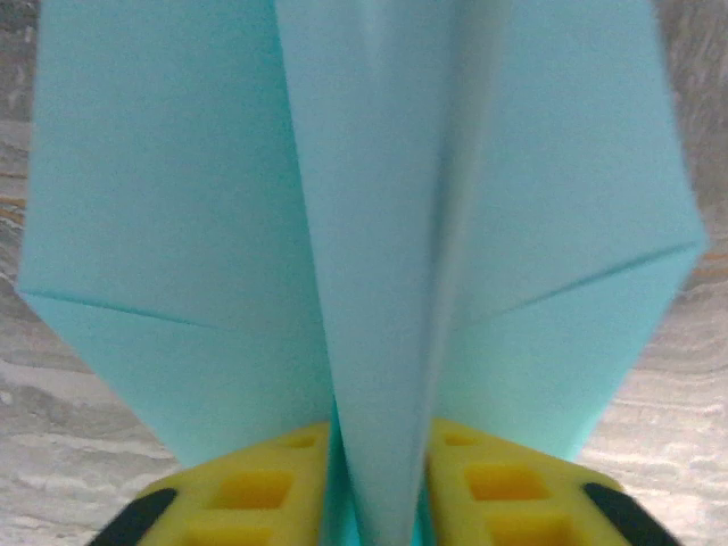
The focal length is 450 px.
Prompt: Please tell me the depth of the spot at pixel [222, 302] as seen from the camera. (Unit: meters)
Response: 0.082 m

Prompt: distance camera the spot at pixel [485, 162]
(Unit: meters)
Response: 0.075 m

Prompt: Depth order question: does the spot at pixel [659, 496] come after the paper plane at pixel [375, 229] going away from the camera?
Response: yes

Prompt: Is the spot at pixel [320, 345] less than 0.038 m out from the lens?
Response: no

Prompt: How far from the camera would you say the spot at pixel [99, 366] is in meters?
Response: 0.085 m

